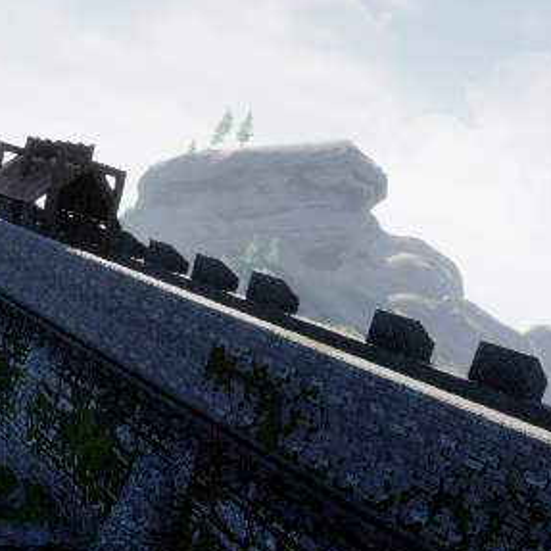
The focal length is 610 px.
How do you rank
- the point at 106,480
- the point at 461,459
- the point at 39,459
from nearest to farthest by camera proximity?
the point at 461,459, the point at 106,480, the point at 39,459

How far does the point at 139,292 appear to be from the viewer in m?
17.5

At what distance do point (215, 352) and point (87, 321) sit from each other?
20.3 feet

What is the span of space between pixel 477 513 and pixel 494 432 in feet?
4.54

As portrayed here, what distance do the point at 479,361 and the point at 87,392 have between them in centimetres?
1191

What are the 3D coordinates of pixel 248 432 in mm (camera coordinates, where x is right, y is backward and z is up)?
(-638, -13861, -3692)

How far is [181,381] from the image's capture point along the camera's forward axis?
1570cm

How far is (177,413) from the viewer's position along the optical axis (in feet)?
51.6

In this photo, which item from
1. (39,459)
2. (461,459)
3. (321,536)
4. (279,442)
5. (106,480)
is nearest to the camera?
(461,459)

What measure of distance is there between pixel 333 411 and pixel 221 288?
1040 centimetres

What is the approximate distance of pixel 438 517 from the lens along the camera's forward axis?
420 inches

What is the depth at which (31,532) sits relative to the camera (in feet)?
54.1

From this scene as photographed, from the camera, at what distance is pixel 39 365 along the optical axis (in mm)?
21857

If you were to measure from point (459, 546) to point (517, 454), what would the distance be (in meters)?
1.87

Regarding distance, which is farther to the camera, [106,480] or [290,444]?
[106,480]

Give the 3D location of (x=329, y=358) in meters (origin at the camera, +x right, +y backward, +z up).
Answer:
(1.06, -12.82, -1.78)

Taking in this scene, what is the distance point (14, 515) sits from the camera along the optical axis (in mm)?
16431

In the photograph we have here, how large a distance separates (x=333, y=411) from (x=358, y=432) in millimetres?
719

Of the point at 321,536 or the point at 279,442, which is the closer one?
the point at 321,536

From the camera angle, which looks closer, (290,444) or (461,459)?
(461,459)

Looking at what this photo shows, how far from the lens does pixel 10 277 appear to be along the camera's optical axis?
2337 cm

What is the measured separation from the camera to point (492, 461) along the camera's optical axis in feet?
33.8

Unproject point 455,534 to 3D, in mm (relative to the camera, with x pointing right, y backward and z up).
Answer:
(3060, -10409, -4477)
